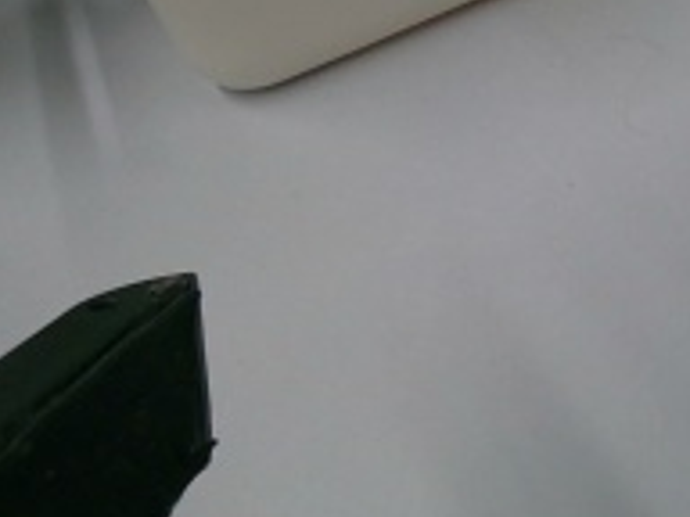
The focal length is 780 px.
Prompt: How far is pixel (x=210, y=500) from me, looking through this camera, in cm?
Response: 23.2 cm.

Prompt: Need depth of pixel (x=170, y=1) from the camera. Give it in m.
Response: 0.321 m.

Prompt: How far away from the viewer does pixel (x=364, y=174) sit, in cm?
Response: 30.3 cm.

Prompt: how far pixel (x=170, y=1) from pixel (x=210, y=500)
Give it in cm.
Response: 19.2 cm.

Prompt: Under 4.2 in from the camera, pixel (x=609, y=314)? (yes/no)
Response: No.

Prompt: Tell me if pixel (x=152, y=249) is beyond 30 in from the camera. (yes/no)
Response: No.

